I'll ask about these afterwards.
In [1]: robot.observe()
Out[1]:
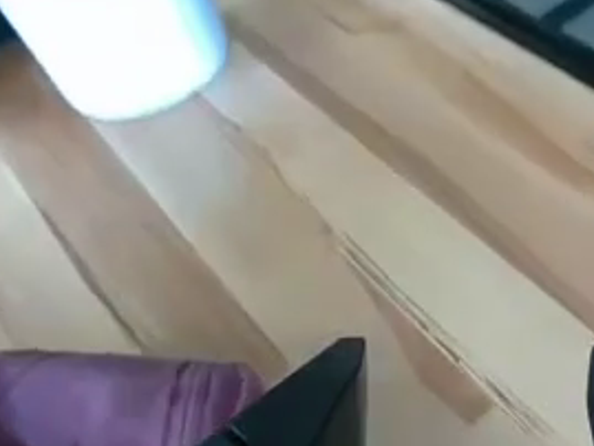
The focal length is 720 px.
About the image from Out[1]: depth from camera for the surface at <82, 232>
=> The z-distance from the camera to the surface at <82, 232> is 13.7 inches.
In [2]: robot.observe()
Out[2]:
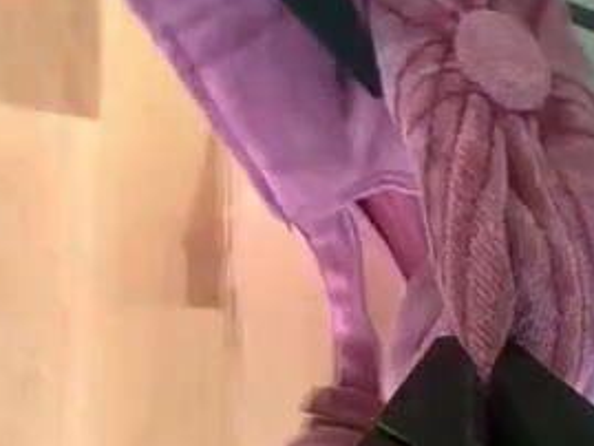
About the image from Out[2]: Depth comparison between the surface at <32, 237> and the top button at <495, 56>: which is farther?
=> For the surface at <32, 237> versus the top button at <495, 56>, the deeper object is the surface at <32, 237>.
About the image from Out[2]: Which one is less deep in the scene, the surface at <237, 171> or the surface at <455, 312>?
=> The nearer to the camera, of the surface at <237, 171> and the surface at <455, 312>, is the surface at <455, 312>.
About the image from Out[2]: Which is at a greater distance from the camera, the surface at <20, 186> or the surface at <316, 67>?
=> Of the surface at <20, 186> and the surface at <316, 67>, the one farther from the camera is the surface at <20, 186>.
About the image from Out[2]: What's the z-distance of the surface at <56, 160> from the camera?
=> The estimated depth of the surface at <56, 160> from the camera is 9.9 inches.
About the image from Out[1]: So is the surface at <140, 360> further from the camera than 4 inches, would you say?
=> yes
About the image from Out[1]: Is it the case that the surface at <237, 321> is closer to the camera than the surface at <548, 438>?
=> no
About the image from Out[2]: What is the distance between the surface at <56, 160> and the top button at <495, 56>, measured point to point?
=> The Euclidean distance from the surface at <56, 160> to the top button at <495, 56> measures 6.9 inches.
